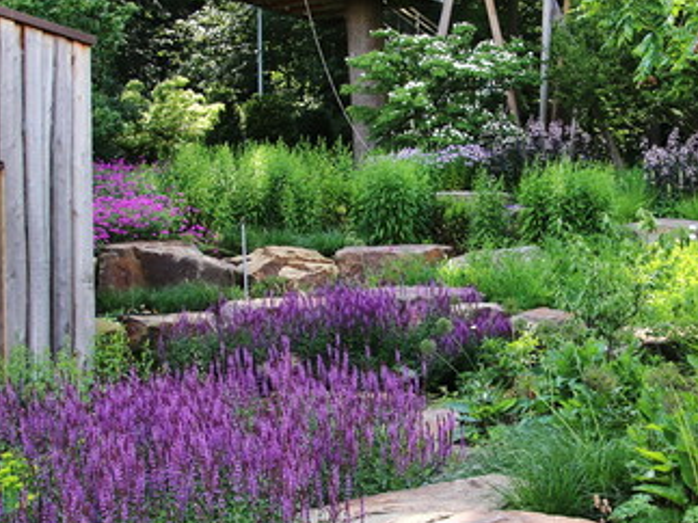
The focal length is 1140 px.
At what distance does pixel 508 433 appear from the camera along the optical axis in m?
4.55

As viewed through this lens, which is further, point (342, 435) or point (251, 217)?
point (251, 217)

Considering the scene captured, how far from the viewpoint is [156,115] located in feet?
70.7

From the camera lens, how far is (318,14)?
2445cm

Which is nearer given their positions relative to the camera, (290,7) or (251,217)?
(251,217)

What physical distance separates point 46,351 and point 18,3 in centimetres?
763

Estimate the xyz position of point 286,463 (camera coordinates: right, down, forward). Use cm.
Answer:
(-20, 64, 365)

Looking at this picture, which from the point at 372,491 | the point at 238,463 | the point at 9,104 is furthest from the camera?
the point at 9,104

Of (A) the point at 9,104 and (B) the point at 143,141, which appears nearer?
(A) the point at 9,104

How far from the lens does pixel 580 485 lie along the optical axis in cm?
396

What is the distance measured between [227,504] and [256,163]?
10.8 m

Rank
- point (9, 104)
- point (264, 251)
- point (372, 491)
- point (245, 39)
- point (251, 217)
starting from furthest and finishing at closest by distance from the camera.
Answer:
1. point (245, 39)
2. point (251, 217)
3. point (264, 251)
4. point (9, 104)
5. point (372, 491)

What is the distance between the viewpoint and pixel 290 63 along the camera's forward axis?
97.4 ft

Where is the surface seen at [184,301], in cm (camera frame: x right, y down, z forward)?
(-136, 33, 959)

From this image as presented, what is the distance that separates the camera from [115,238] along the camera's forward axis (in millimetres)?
12387

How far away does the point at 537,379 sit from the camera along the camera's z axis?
518 cm

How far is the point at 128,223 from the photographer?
1224 centimetres

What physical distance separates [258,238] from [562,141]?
15.1 feet

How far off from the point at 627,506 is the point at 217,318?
388 cm

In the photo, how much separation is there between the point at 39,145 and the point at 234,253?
6.37m

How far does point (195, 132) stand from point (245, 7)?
919 cm

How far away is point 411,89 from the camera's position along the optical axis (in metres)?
17.3

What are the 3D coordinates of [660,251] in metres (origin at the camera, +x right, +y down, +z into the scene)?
(1.92, -0.06, 6.90)
